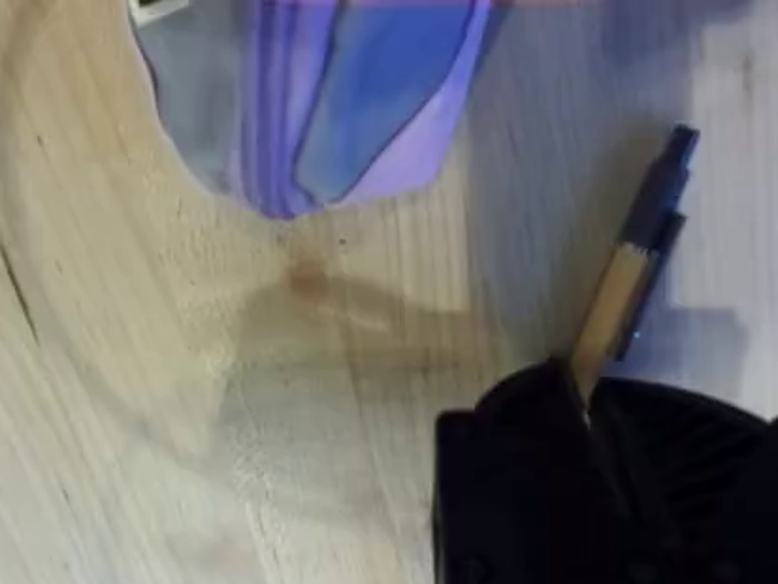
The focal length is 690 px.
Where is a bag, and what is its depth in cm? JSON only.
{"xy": [309, 87], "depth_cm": 10.3}
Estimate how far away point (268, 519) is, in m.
0.227
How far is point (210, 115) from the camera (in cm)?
12.9
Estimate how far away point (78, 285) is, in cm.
20.1
